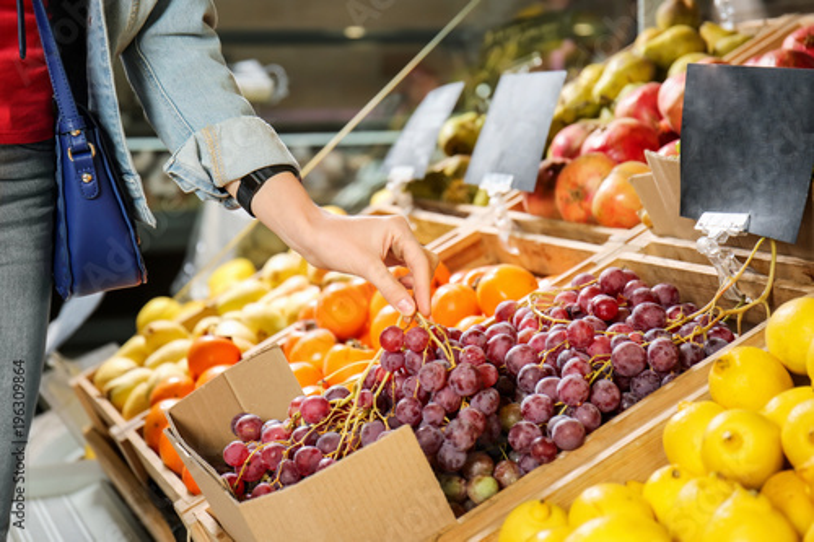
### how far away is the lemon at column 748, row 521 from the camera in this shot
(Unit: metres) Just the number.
0.933

